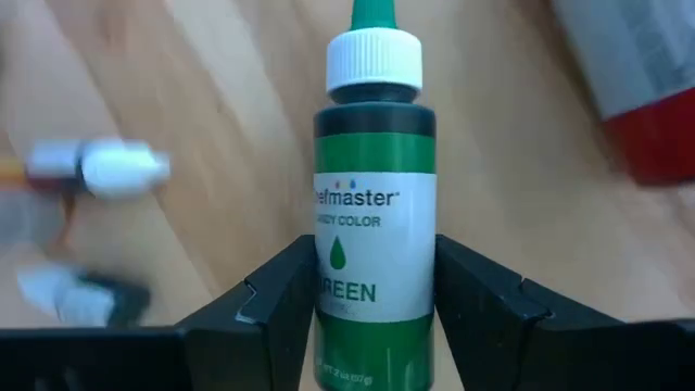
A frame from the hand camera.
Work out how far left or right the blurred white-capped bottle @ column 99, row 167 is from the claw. 9.1 cm left
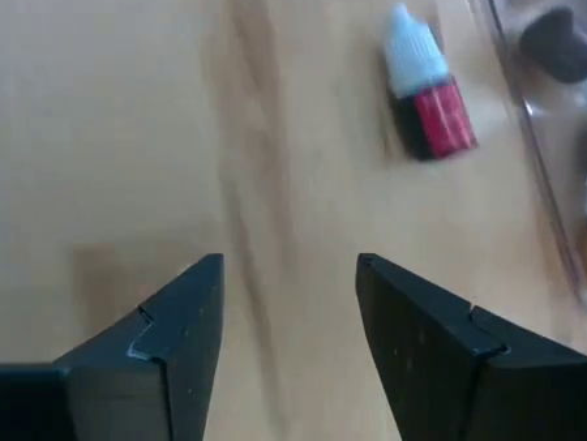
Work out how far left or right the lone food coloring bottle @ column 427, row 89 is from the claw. 4.1 cm right
